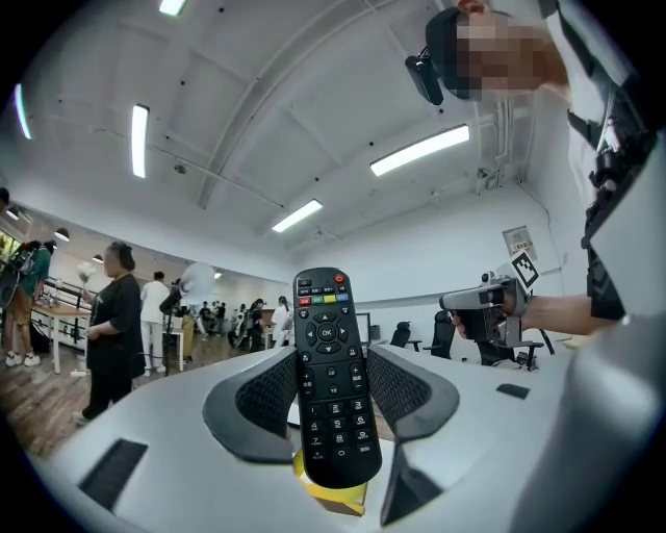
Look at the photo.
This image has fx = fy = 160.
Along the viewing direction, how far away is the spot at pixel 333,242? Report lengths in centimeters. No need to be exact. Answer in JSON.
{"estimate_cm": 381}
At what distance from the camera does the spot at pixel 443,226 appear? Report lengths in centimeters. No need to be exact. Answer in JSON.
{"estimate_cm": 233}
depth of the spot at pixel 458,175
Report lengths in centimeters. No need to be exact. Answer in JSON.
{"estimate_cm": 199}
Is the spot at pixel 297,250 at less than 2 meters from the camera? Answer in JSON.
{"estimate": false}
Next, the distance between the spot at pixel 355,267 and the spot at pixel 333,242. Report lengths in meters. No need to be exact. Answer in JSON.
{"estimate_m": 0.93}
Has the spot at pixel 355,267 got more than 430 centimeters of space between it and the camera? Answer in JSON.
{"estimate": false}
